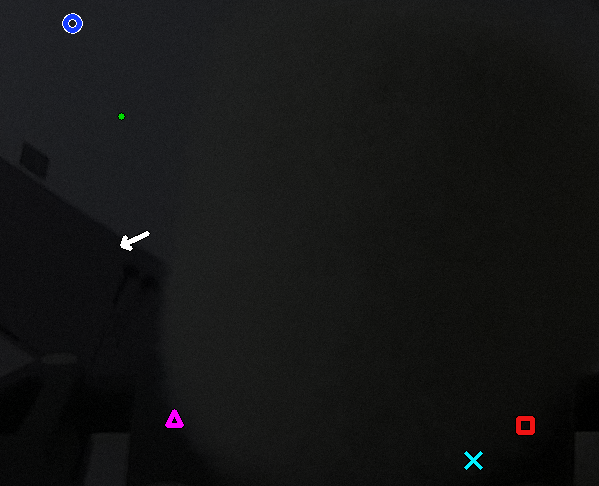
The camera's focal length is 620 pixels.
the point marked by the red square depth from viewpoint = 0.073 m.
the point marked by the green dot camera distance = 1.406 m.
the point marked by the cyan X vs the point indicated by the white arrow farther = The point indicated by the white arrow.
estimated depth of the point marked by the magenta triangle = 0.079 m.
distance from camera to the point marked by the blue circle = 1.272 m.
